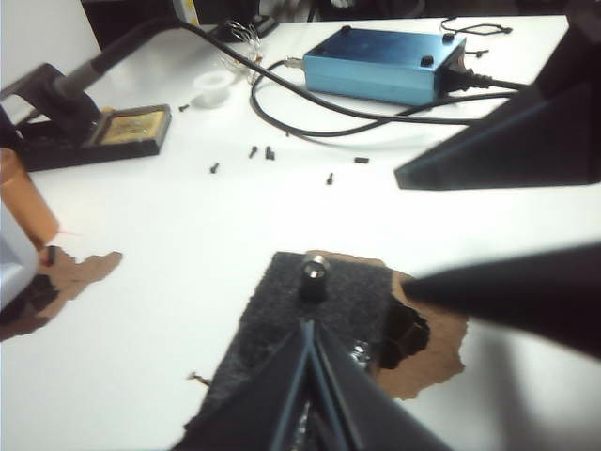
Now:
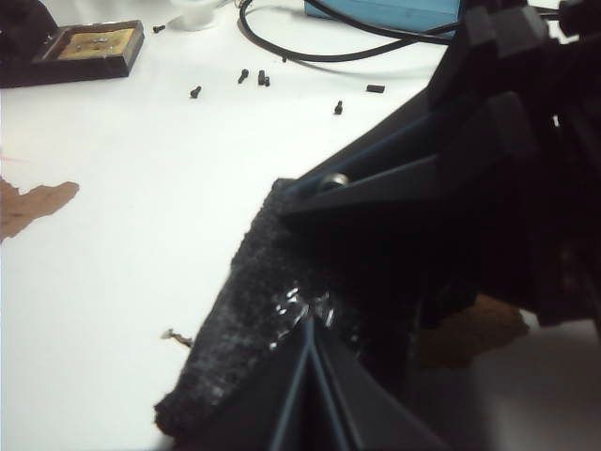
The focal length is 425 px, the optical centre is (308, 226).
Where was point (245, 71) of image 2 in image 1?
[255, 148]
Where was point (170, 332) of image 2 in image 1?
[193, 374]
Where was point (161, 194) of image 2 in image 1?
[186, 260]
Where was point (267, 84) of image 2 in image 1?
[272, 158]
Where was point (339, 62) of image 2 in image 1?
[332, 137]
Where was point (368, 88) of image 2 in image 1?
[356, 160]
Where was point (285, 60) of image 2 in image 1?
[288, 135]
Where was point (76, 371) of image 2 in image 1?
[124, 404]
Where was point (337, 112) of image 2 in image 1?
[329, 183]
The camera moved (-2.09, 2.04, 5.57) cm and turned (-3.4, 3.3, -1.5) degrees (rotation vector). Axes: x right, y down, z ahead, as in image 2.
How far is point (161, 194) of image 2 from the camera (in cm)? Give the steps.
In image 1: (186, 260)
Lens distortion: small
With the camera's turn undone = (186, 260) rotated by (3.4, -3.3, 1.5) degrees = (159, 232)
Shift in y = 232 - 194 = 38 px
Pixels from centre = 232 - 226 = 6 px
Depth = (focal length · move down - pixels from centre · move ahead) / shift = (425 · 2.04 - 6 · 5.57) / 38 = (867 - 33.42) / 38 = 833.58 / 38 = 21.9 cm
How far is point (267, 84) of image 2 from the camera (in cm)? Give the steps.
In image 1: (272, 158)
Lens distortion: small
With the camera's turn undone = (272, 158) rotated by (3.4, -3.3, 1.5) degrees = (249, 130)
Shift in y = 130 - 84 = 46 px
Pixels from centre = 130 - 226 = -96 px
Depth = (focal length · move down - pixels from centre · move ahead) / shift = (425 · 2.04 - (-96) · 5.57) / 46 = (867 - (-534.72)) / 46 = 1401.72 / 46 = 30.5 cm
